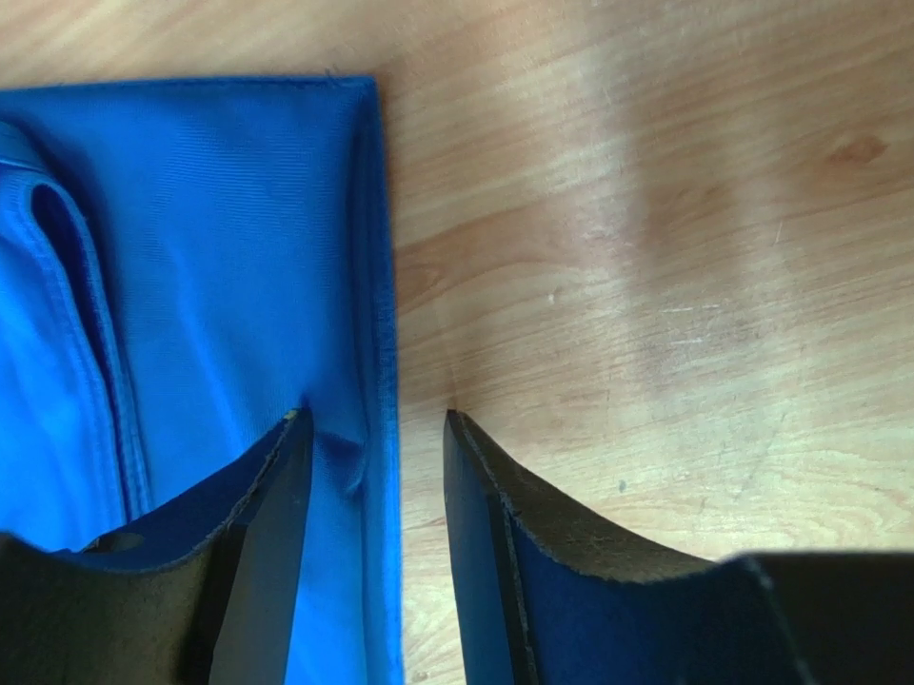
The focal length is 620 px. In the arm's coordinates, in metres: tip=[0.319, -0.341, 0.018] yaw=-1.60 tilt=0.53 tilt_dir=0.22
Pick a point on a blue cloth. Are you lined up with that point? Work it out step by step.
Blue cloth: pixel (78, 272)
Spot straight below the gripper: (379, 420)
Error right in the picture ≈ -0.072 m
Error up in the picture ≈ 0.036 m
Picture right, in the arm's axes = (cos(yaw), sin(yaw)) = (cos(-1.60), sin(-1.60)) = (-0.029, -1.000)
Picture up, in the arm's axes = (-sin(yaw), cos(yaw)) = (1.000, -0.029)
Move = error right × picture right + error up × picture up = -0.072 × (-0.029, -1.000) + 0.036 × (1.000, -0.029) = (0.038, 0.071) m
New position = tip + move = (0.319, -0.341) + (0.038, 0.071) = (0.357, -0.270) m
Distance to move = √(0.038² + 0.071²) = 0.081 m
Lined up (within 0.02 m)? 0.081 ≥ 0.02, so no
